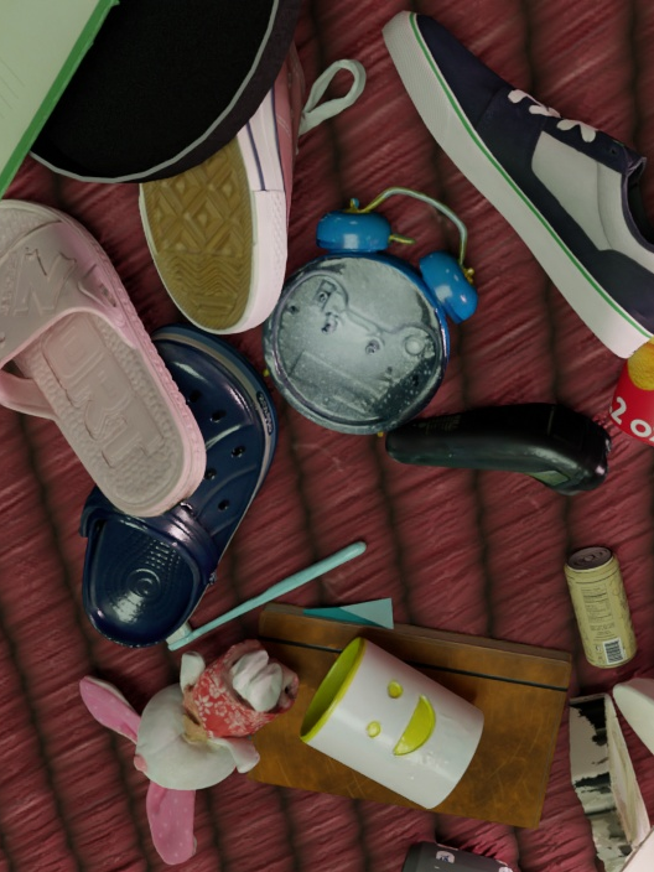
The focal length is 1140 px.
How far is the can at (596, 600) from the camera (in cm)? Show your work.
Opposite edges: (586, 547), (615, 668)
True span across the line of sight ≈ 8.8 cm
Span in pixels = √((615 − 586)² + (668 − 547)²) = 124 px
Distance from the camera = focal length × true span / span in pixels = 1140 × 8.8 / 124 = 80.9 cm
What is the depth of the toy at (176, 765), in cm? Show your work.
Opposite edges: (89, 676), (180, 864)
True span across the line of sight ≈ 15.3 cm
Span in pixels = √((180 − 89)² + (864 − 676)²) = 209 px
Distance from the camera = focal length × true span / span in pixels = 1140 × 15.3 / 209 = 83.5 cm
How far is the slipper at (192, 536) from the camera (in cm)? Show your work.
Opposite edges: (229, 344), (110, 641)
True span across the line of sight ≈ 21.7 cm
Span in pixels = √((229 − 110)² + (641 − 344)²) = 320 px
Distance from the camera = focal length × true span / span in pixels = 1140 × 21.7 / 320 = 77.3 cm
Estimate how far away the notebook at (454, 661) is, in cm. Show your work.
Opposite edges: (255, 635), (569, 691)
True span across the line of sight ≈ 24.3 cm
Span in pixels = √((569 − 255)² + (691 − 635)²) = 319 px
Distance from the camera = focal length × true span / span in pixels = 1140 × 24.3 / 319 = 86.8 cm
